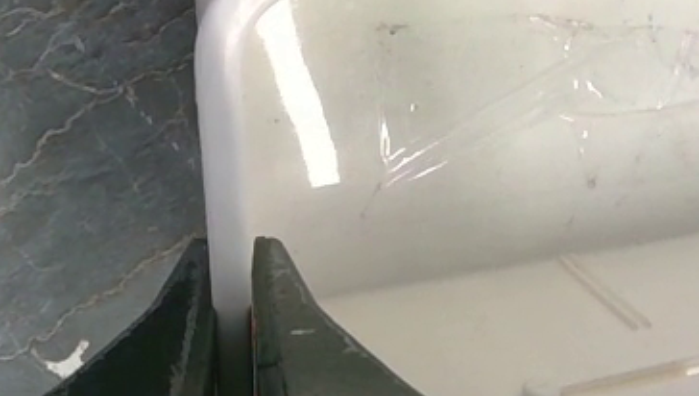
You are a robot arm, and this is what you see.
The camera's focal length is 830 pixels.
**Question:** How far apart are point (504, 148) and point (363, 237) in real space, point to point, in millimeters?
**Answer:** 36 millimeters

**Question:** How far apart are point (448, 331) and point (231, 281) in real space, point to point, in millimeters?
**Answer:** 71 millimeters

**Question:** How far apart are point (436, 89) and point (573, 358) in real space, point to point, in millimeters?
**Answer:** 60 millimeters

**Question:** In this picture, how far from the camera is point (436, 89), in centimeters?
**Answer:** 17.6 centimeters

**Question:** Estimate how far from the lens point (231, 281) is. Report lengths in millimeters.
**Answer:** 121 millimeters

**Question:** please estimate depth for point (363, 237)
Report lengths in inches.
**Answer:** 7.2 inches

